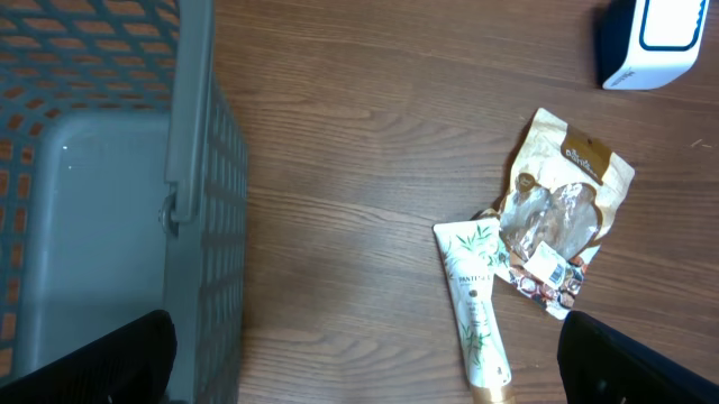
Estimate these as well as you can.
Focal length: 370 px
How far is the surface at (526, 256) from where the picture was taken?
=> 43.2 cm
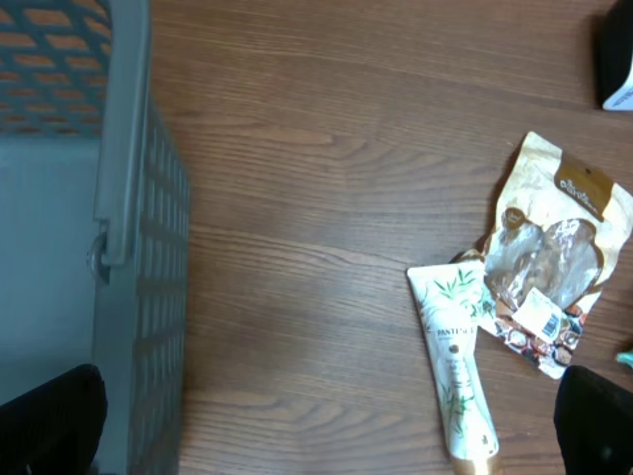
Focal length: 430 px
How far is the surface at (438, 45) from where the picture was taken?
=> 48.9 cm
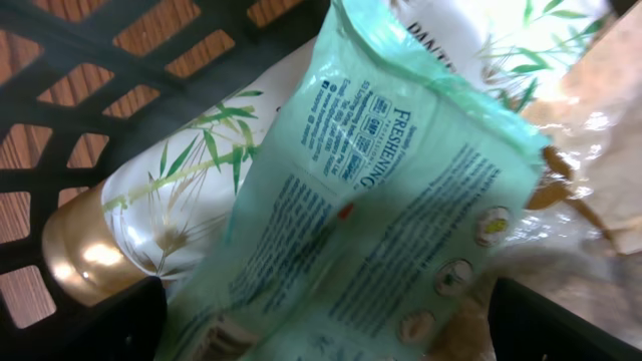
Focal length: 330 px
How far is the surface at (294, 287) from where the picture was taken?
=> 9.0 cm
